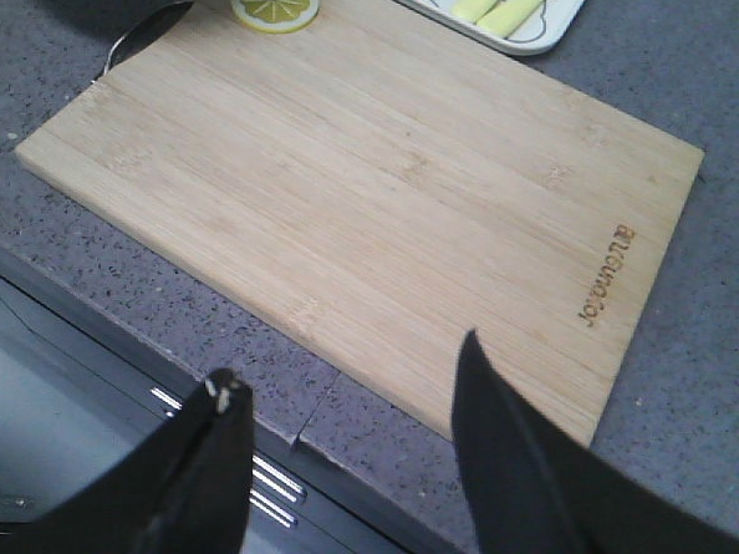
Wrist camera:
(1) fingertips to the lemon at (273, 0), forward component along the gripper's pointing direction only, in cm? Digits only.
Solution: 33.8
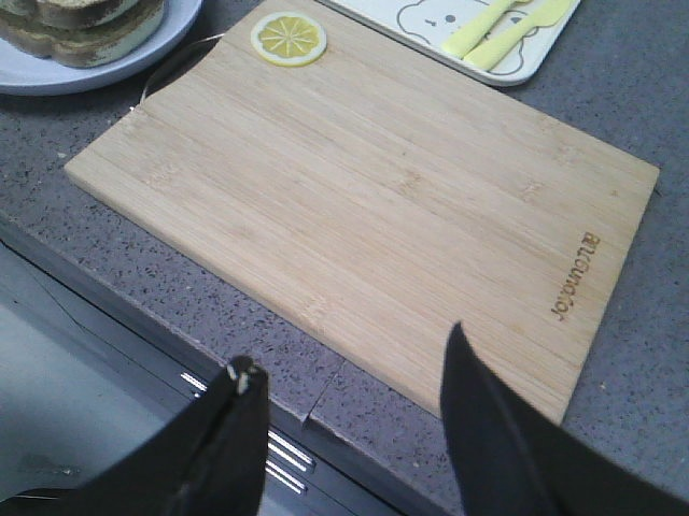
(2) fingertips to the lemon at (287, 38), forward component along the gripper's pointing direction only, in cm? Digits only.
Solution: 33.9
